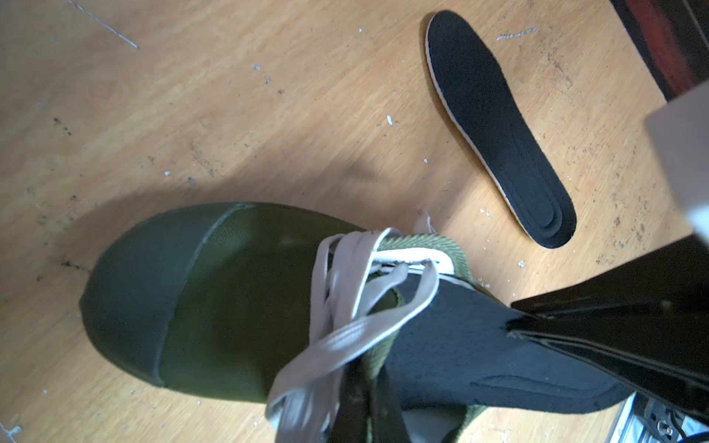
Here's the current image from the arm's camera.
How far should the end effector advance along its axis to be level with the spare insole located at (495,127)? No need to be exact. 8 inches.
Identify whether the spare insole located at (495,127) is left or right of the gripper in the image. Right.
